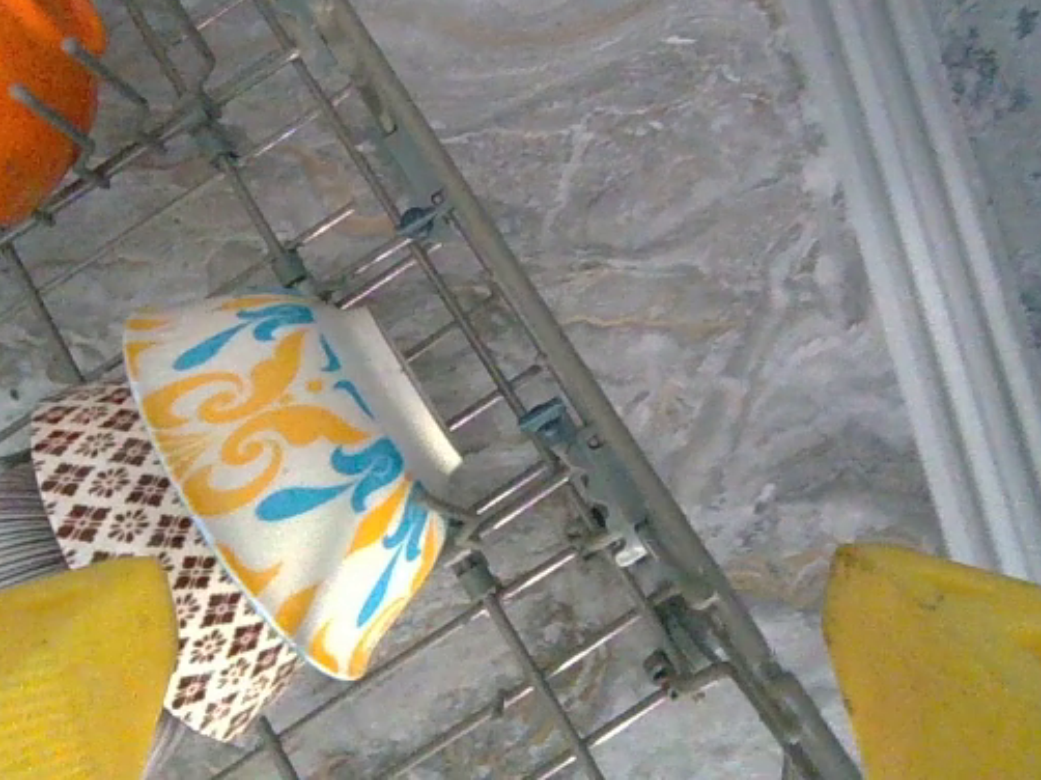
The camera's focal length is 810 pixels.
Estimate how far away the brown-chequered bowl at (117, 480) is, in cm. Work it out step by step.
Real size ≈ 9.0 cm
Edge pixels: (48, 398), (250, 720)
Apparent size = sqrt((250 - 48)^2 + (720 - 398)^2) = 380 px
Distance = focal length * real size / apparent size = 810 * 9.0 / 380 = 19.2 cm
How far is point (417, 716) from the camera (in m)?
0.302
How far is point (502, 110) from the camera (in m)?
0.340
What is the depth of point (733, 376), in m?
0.314
